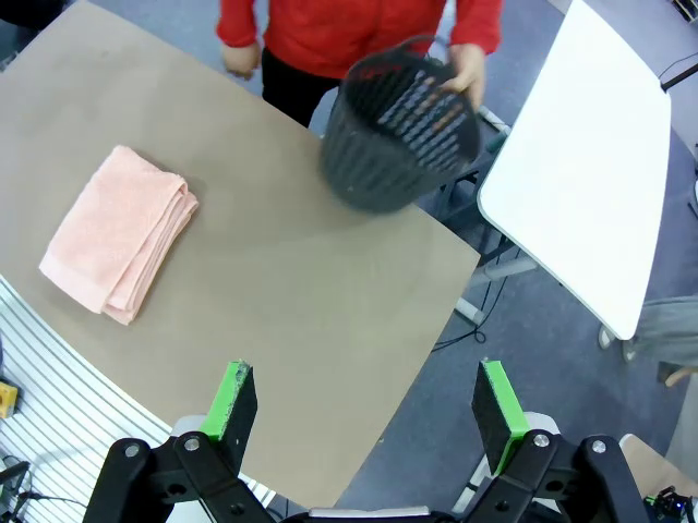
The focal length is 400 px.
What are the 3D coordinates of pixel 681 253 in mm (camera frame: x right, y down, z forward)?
(2405, -111, 2152)

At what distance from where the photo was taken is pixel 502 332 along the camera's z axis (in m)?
1.73

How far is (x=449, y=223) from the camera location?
160.3 cm

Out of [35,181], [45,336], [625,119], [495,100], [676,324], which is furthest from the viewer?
[495,100]

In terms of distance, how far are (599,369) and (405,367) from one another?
173.7cm

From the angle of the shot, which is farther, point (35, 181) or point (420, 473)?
point (420, 473)

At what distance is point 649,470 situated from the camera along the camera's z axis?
953mm

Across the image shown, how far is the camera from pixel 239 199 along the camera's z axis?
0.69 metres

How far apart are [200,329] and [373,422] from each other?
350 millimetres

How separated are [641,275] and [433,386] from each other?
97.2cm

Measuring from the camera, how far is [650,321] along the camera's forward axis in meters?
1.58

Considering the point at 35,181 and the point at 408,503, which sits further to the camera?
the point at 408,503

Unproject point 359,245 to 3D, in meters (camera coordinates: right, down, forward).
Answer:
(0.017, -0.043, 0.733)

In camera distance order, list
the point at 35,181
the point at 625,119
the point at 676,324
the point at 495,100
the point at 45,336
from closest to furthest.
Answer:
the point at 35,181 → the point at 45,336 → the point at 625,119 → the point at 676,324 → the point at 495,100

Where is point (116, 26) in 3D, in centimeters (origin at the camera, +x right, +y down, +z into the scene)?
(-55.3, -57.2, 69.1)

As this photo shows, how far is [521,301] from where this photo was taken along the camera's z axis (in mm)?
1781

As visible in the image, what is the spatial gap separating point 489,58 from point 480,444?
2.12m

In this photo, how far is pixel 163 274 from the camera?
643 mm

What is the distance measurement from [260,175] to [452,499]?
5.262 ft

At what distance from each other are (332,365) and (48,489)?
29.89 inches

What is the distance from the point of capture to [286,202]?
715mm

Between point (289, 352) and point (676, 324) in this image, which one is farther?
point (676, 324)

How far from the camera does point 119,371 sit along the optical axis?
594 millimetres
